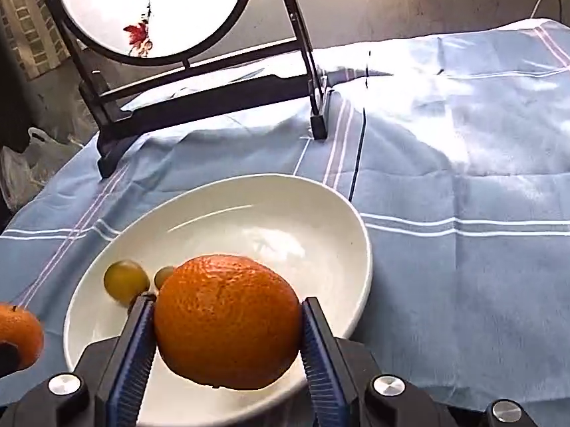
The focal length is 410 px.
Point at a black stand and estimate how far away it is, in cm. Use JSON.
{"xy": [120, 128], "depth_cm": 65.4}
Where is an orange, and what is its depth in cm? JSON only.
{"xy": [227, 317], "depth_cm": 10.2}
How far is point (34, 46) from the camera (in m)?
1.183
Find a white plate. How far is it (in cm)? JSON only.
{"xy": [290, 224], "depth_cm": 35.7}
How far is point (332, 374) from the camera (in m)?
0.080
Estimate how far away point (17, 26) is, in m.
1.125
